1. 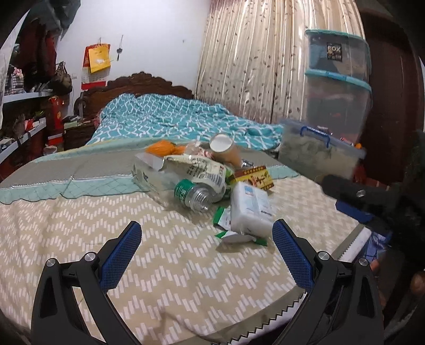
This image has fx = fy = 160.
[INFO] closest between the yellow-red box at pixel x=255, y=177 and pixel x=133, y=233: Pixel x=133, y=233
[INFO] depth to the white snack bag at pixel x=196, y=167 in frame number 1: 28.8 centimeters
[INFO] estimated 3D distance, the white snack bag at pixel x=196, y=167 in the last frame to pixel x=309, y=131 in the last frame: 59.5 centimeters
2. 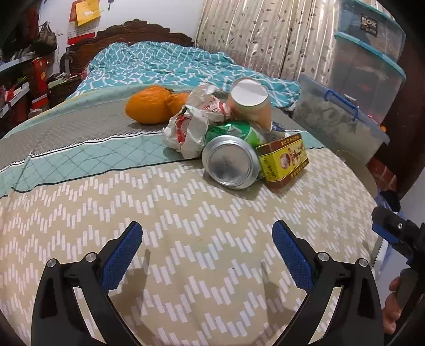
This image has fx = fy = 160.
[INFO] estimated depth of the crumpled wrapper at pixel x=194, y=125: 18.9 centimeters
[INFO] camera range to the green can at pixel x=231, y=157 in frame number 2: 17.3 centimeters
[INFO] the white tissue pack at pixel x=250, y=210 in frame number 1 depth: 22.9 centimeters
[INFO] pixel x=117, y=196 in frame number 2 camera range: 15.8 centimeters
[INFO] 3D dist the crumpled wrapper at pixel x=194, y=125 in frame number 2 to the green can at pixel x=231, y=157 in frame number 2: 6.1 centimeters
